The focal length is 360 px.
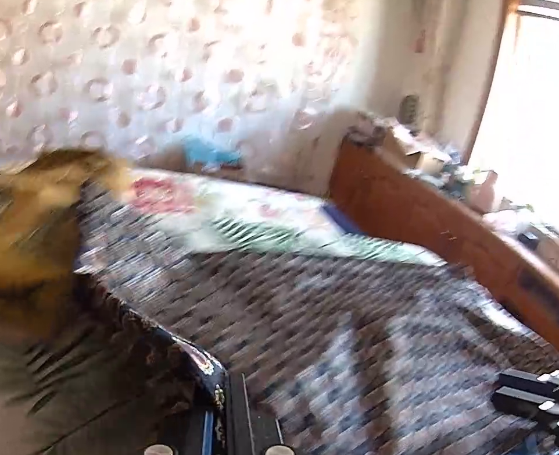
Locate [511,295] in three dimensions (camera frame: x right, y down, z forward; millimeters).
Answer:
(959, 215, 1227)

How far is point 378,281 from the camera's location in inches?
17.15

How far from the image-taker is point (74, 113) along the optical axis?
1.69 metres

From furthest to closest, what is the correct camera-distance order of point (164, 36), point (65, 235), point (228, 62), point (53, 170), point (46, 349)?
point (228, 62) → point (164, 36) → point (53, 170) → point (65, 235) → point (46, 349)

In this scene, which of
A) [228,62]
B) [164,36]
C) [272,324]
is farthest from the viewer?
[228,62]

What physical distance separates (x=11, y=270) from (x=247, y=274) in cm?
22.6

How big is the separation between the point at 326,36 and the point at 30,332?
2.27 metres

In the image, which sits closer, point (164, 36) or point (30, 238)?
point (30, 238)

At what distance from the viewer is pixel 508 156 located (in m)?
1.73

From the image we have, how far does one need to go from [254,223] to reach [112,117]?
168.7cm

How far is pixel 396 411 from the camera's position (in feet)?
0.79

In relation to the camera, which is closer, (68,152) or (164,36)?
(68,152)

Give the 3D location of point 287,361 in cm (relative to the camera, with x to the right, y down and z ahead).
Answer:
(0.8, 10.0, 25.7)

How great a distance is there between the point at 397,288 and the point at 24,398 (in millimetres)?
408

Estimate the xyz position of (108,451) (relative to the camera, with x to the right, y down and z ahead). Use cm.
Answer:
(-8.7, 11.5, 14.5)

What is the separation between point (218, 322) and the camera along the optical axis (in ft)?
0.91

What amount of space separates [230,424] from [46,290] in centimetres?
16.8

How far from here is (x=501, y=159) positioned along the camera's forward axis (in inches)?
69.82

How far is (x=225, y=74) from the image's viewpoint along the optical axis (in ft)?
6.35

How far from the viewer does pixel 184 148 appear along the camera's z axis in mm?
2016

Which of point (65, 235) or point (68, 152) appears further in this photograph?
point (68, 152)

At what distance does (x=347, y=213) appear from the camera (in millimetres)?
2274

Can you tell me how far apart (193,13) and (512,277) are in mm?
1986
